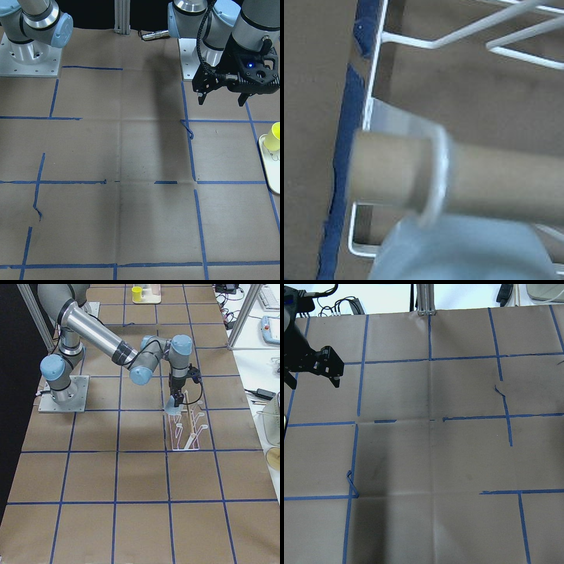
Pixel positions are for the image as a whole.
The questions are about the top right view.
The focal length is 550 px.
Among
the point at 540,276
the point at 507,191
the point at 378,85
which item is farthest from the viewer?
the point at 378,85

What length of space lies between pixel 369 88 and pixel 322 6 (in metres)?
0.04

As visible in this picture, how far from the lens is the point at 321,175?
0.886ft

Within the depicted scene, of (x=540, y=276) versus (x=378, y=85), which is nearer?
(x=540, y=276)

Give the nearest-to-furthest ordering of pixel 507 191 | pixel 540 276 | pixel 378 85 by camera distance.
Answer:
pixel 507 191 < pixel 540 276 < pixel 378 85

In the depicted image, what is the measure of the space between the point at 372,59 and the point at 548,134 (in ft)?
0.32

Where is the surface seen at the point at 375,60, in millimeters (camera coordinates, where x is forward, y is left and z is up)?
(266, 23, 38)

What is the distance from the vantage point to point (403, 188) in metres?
0.10

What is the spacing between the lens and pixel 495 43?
10.69 inches

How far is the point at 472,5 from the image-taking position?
27.0cm

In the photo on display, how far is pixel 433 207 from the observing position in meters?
0.10

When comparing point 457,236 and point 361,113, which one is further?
point 361,113

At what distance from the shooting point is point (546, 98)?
0.920 feet

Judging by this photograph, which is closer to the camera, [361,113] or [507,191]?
[507,191]

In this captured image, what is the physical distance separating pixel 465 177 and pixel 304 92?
179 mm

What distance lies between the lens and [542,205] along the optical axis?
10.3cm

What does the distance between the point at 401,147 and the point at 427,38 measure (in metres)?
0.18

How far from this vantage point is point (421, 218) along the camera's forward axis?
10.3 centimetres

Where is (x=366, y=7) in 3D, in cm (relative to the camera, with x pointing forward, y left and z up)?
(26.4, 2.7, 6.3)

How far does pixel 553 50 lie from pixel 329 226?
0.14 m

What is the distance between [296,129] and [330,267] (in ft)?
0.23

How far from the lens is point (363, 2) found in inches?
10.38

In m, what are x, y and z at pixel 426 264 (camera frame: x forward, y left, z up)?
(0.129, -0.001, -0.029)
